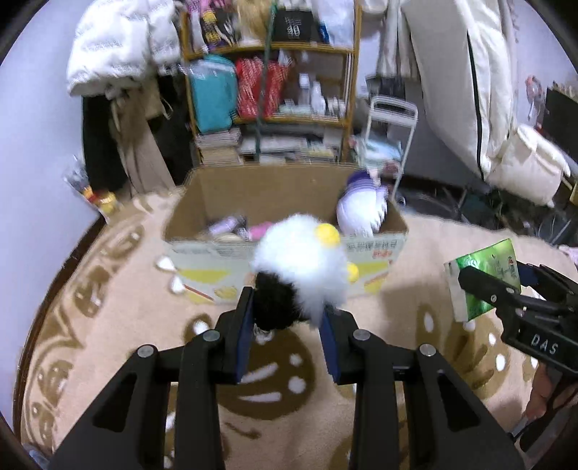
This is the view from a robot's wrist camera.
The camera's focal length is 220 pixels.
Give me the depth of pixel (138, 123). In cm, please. 70.6 cm.
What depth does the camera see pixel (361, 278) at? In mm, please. 237 mm.
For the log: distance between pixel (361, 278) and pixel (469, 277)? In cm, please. 12.8 cm.
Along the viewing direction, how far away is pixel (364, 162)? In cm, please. 80.2 cm.
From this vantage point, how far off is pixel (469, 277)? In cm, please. 12.1 cm.
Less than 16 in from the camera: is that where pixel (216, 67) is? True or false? False.
